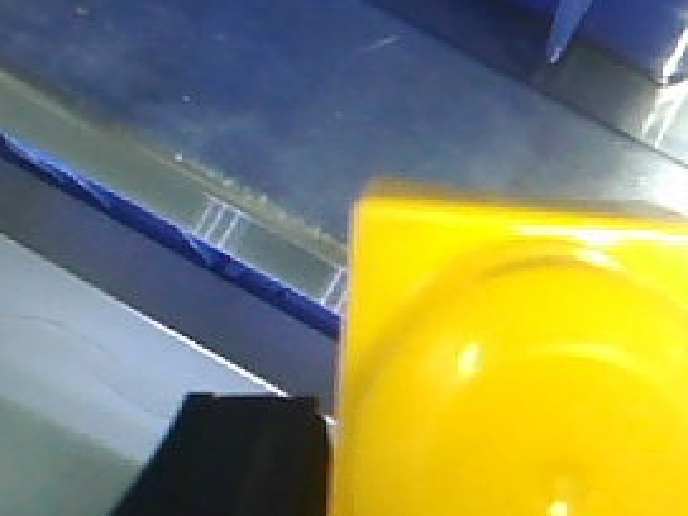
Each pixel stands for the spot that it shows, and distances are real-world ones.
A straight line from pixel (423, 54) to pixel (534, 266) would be 10.9 cm long.
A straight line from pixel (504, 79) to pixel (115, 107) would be 5.8 cm long.
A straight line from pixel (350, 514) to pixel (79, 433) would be 103.4 cm long.
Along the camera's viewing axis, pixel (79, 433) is 109.0 cm out.
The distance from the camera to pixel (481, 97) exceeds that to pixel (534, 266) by 10.3 cm.
